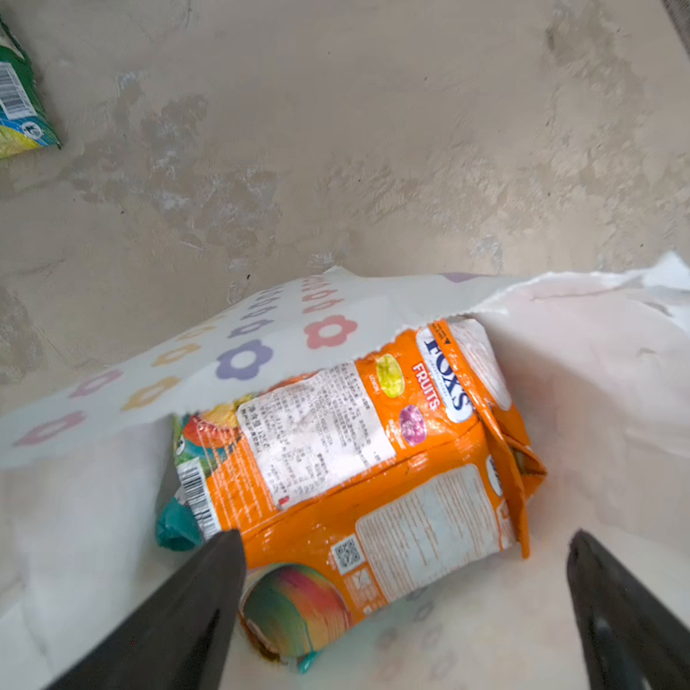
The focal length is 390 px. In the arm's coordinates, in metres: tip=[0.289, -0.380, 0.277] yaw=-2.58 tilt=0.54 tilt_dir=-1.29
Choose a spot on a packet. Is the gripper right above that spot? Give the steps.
Packet: pixel (368, 478)
Going straight down, the gripper lands at: (369, 468)
Gap right in the image ≈ 0.000 m
Gap up in the image ≈ -0.004 m
Image right, in the arm's axes = (cos(yaw), sin(yaw)) = (cos(-2.58), sin(-2.58)) = (-0.846, -0.533)
Image up, in the arm's axes = (-sin(yaw), cos(yaw)) = (0.533, -0.846)
Move = gap right × image right + gap up × image up = 0.000 × (-0.846, -0.533) + (-0.004) × (0.533, -0.846) = (-0.002, 0.003) m
Goal = tip + move = (0.289, -0.380) + (-0.002, 0.003) = (0.287, -0.377) m
Length of the move = √((-0.002)² + 0.003²) = 0.004 m
Lined up (within 0.02 m)? 0.004 < 0.02, so yes
